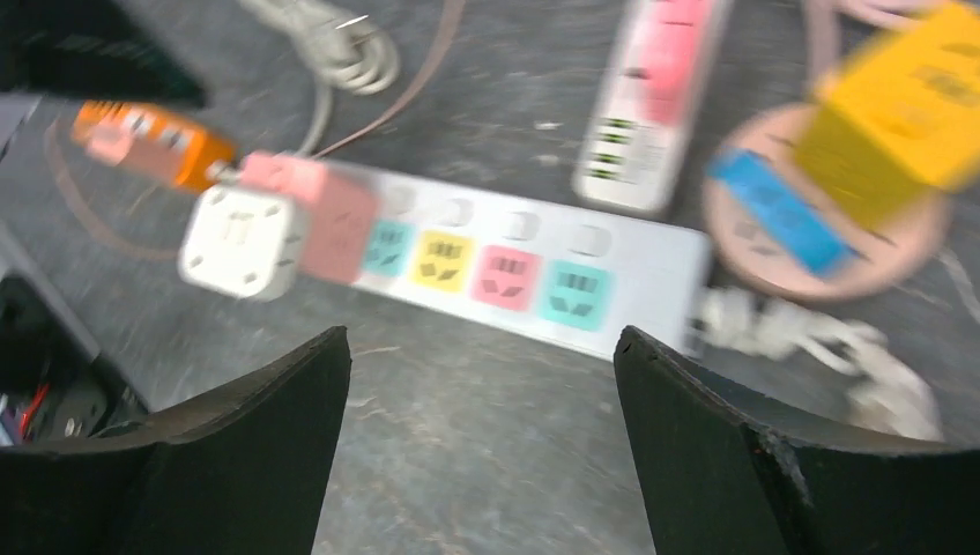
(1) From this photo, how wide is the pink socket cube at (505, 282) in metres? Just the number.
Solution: 0.034
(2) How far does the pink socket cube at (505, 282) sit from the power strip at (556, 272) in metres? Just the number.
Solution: 0.030
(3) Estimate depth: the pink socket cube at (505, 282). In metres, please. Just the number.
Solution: 0.289
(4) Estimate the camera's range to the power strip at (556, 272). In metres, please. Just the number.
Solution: 0.281
